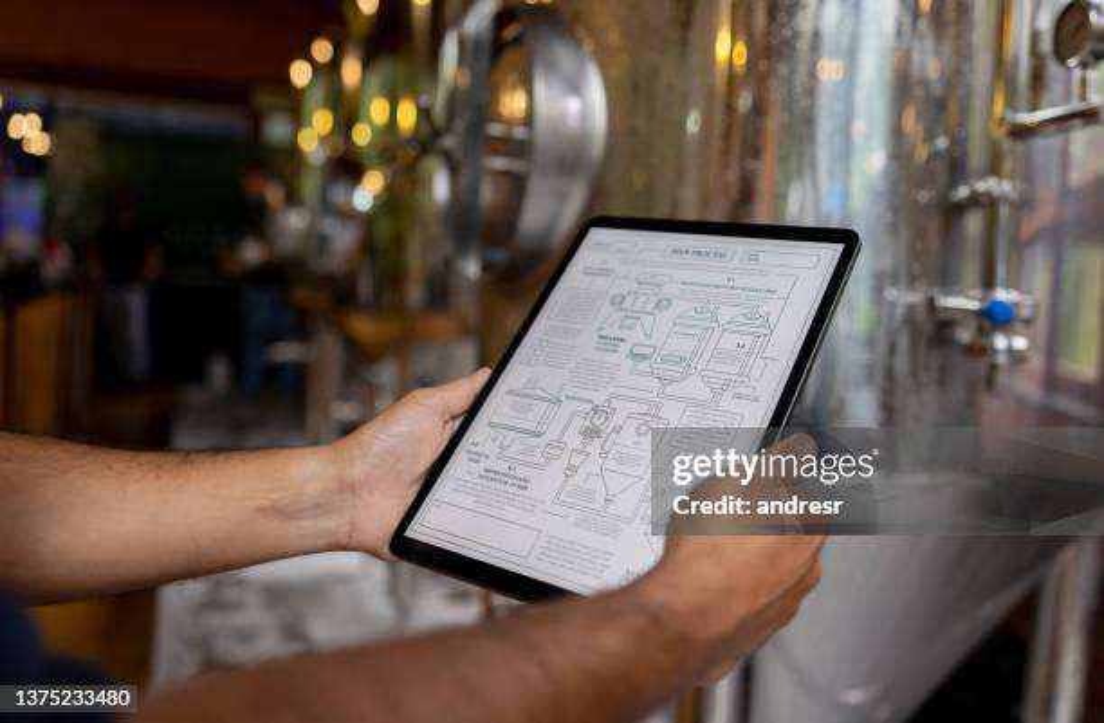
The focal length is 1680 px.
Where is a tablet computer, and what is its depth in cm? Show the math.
Location: (616, 392)
Opposite edges: (432, 568), (843, 229)
Apparent size = √((843 − 432)² + (568 − 229)²) = 533 px
Physical size ≈ 27.0 cm
Distance = focal length × physical size ÷ apparent size = 1680 × 27.0 ÷ 533 = 85.1 cm
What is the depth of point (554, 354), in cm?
90.2
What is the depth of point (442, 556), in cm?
85.1
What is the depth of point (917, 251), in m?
1.126
